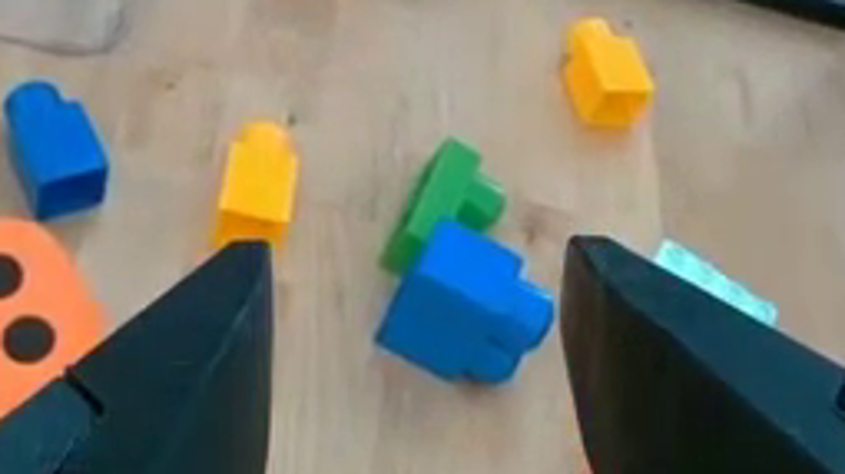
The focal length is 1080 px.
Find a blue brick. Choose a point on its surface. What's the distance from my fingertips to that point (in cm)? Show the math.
Where the fingertips would meet: at (409, 275), depth ≈ 11.0 cm
Blue brick: at (54, 144), depth ≈ 45.8 cm
Forward = object depth - fingertip depth = 45.8 - 11.0 = 34.8 cm
Right of the fingertips ≈ -11.9 cm
Down from the fingertips ≈ 0.5 cm
Straight-line distance = √(forward² + right² + down²) = √(34.8² + (-11.9)² + 0.5²) = 36.8 cm
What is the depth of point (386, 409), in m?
0.45
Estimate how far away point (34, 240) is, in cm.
37.4
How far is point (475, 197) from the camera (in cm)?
50.3
